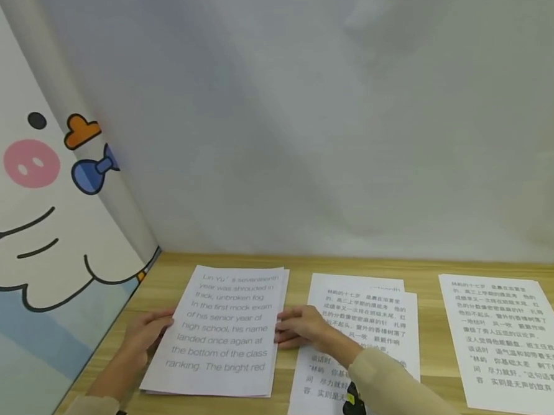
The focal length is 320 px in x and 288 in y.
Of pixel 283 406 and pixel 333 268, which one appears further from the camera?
pixel 333 268

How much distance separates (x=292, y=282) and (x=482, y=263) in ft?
1.543

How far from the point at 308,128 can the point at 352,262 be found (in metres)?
0.367

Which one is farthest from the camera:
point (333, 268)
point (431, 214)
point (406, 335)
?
point (333, 268)

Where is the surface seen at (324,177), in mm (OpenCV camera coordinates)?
(99, -69, 646)

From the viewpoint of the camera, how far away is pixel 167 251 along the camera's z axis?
0.854m

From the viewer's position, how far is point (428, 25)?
18.75 inches

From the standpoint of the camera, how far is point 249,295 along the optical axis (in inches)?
28.03

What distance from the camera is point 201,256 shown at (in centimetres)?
82.0

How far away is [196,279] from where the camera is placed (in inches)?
29.34

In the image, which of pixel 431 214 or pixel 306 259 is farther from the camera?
pixel 306 259

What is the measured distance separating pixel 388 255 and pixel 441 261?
13.1 cm

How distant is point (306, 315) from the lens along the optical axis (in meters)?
0.585

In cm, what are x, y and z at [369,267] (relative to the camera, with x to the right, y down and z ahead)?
(22.4, 16.3, 74.6)

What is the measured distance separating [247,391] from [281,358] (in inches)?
3.20

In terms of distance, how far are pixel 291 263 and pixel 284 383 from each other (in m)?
0.287

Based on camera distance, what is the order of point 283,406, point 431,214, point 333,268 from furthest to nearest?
point 333,268 > point 431,214 > point 283,406

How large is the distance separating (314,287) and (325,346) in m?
0.208

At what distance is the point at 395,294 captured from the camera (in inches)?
26.23

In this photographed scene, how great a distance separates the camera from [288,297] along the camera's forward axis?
2.279ft

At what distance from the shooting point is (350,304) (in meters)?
0.662

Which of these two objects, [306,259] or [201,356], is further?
[306,259]

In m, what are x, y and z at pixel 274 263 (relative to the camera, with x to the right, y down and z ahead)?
(-0.003, 0.150, 0.767)
